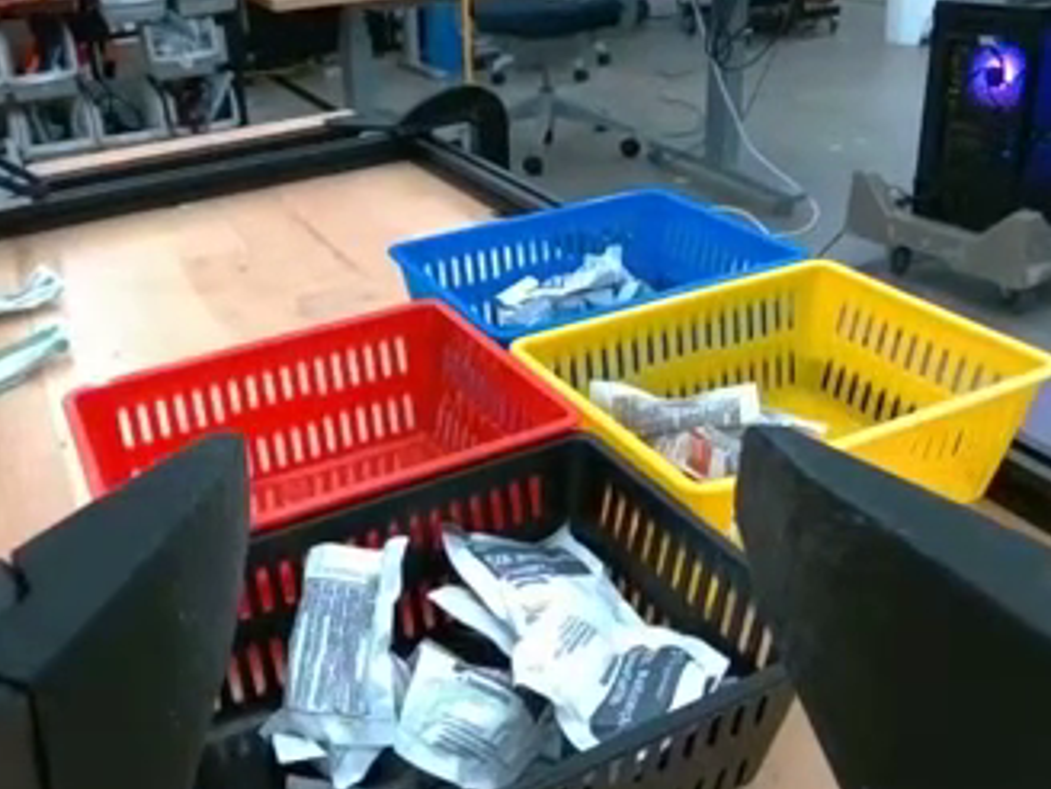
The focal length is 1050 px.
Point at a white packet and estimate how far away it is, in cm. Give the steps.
Position in the image: (466, 739)
Edge pixels: (408, 699), (532, 752)
Apparent size = sqrt((532 - 408)^2 + (752 - 699)^2) = 135 px
Actual size: about 3.3 cm
Distance = focal length * actual size / apparent size = 1050 * 3.3 / 135 = 25.7 cm
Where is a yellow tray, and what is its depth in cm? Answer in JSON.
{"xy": [914, 383], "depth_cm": 38.8}
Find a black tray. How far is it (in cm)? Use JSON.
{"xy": [623, 787], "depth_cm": 23.9}
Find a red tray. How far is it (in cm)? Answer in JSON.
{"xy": [373, 399], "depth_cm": 42.2}
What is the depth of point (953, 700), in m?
0.072
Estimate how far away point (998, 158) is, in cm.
222.0
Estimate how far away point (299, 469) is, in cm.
41.4
